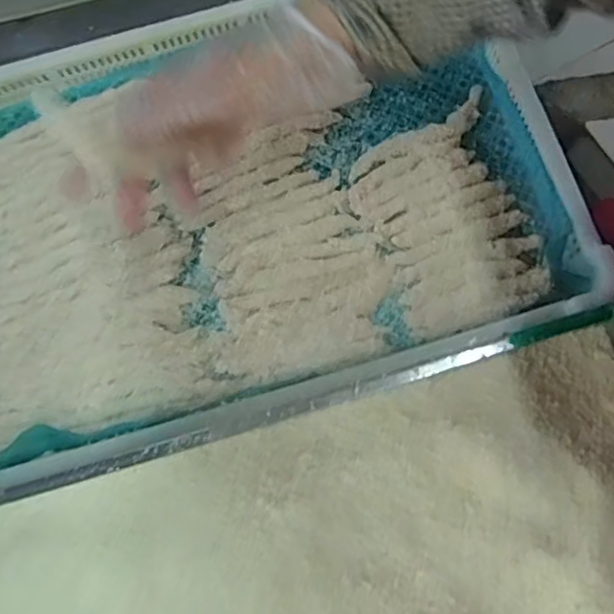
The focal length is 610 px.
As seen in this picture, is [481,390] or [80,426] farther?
[80,426]

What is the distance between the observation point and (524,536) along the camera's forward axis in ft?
1.491

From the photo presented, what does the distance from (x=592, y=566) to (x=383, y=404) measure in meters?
0.180

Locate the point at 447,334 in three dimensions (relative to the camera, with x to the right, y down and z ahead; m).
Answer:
(0.121, 0.021, 0.526)

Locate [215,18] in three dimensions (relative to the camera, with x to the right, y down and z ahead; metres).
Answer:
(-0.092, -0.292, 0.593)

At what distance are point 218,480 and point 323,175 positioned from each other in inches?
11.05

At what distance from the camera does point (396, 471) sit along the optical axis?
1.524ft

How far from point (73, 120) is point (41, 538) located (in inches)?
14.88

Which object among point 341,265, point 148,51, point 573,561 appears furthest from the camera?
point 148,51

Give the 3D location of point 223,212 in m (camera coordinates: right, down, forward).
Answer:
(-0.077, -0.091, 0.576)

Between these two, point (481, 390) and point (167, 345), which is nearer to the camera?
point (481, 390)

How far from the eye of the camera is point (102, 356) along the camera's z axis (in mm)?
563

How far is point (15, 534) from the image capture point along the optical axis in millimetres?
536

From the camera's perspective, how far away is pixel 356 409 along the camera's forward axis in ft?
1.586

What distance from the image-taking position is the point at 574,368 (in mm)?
492

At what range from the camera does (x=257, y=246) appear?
0.564 m

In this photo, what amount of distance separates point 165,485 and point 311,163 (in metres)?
0.304

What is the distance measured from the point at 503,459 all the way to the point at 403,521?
8.5cm

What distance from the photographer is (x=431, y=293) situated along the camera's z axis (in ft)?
1.767

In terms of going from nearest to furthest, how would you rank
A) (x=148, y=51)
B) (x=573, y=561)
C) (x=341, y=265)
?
(x=573, y=561) → (x=341, y=265) → (x=148, y=51)

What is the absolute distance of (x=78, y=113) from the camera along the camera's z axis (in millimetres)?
618

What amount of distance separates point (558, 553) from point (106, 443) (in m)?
0.350

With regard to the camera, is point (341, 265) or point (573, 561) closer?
point (573, 561)
